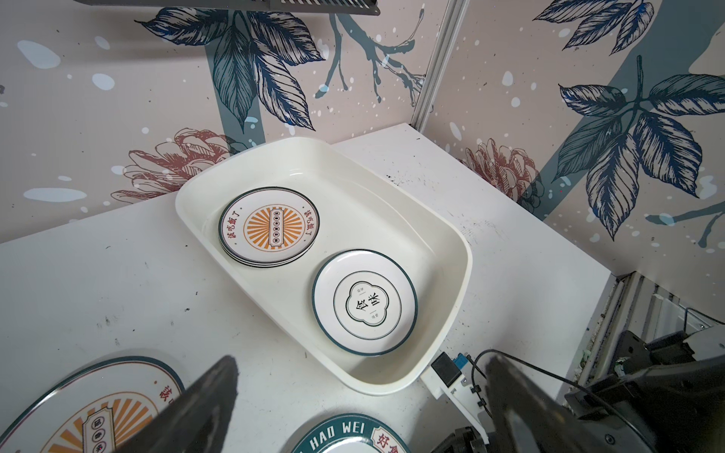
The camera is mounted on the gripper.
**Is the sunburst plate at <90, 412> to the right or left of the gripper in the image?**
left

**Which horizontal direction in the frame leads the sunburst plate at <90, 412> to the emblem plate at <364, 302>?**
right

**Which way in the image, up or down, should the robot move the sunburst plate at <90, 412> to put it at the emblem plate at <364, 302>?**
up

